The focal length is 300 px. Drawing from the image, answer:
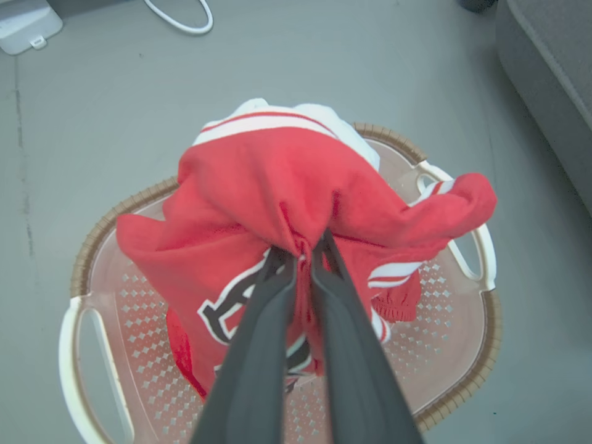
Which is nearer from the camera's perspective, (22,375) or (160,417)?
(160,417)

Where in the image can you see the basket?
[454,333]

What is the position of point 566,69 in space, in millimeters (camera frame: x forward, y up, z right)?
(309, 172, 306)

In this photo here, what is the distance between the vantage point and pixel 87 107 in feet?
1.373

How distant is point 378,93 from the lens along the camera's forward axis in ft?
1.453

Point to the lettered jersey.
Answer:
[213, 290]

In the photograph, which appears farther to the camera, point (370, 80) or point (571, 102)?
point (370, 80)

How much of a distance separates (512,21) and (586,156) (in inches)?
7.72

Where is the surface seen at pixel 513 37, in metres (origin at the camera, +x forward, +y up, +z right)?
(0.365, 0.244, 0.287)

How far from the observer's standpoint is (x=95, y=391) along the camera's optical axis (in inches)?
13.14

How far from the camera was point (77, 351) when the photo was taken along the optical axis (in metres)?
0.196

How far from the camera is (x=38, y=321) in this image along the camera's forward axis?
353 mm

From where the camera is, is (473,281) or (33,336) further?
(33,336)

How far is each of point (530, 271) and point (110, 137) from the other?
0.593m

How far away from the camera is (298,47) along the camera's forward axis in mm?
455

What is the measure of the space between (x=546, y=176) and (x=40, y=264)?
0.692 meters

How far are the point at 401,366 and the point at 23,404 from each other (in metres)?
0.406

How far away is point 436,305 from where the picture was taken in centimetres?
28.0

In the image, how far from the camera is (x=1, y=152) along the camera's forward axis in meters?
0.399

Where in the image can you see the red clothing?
(262, 179)
